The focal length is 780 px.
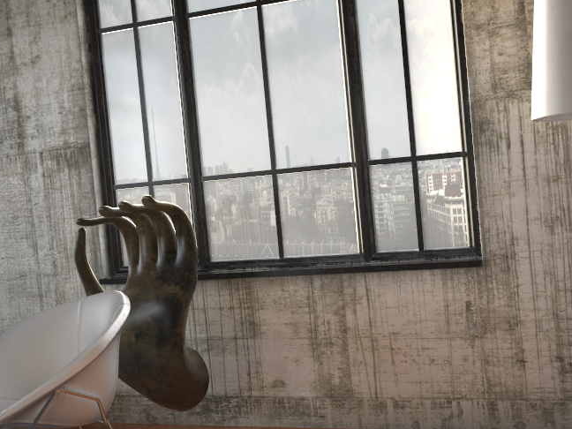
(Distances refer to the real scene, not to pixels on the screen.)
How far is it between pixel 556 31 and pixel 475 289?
1.59 m

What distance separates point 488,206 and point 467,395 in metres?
1.07

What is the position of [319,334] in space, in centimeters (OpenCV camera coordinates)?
(20, 72, 470)

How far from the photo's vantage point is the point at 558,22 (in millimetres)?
3266

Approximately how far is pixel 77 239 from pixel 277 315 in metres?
1.25

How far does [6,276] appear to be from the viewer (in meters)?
5.59

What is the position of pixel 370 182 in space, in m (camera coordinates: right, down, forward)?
(0.50, -0.19, 4.62)

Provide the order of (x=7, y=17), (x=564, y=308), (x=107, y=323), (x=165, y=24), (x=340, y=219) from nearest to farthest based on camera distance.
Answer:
(x=107, y=323) → (x=564, y=308) → (x=340, y=219) → (x=165, y=24) → (x=7, y=17)

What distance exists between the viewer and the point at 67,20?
526 cm

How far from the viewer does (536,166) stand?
4133 millimetres

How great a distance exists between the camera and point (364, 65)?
15.0 ft

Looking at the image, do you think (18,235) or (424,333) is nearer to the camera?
(424,333)

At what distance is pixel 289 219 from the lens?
4.84 m

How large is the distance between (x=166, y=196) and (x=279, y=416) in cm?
158

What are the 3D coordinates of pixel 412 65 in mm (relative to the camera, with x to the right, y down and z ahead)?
(730, -857, 4469)

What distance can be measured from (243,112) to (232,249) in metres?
0.87

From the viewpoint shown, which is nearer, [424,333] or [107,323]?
[107,323]

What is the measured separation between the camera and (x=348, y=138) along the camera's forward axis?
4654mm

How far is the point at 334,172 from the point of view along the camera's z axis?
4699 mm

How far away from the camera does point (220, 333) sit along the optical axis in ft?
16.3

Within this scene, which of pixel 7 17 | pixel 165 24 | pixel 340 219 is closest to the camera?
pixel 340 219

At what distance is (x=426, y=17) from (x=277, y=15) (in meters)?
0.93
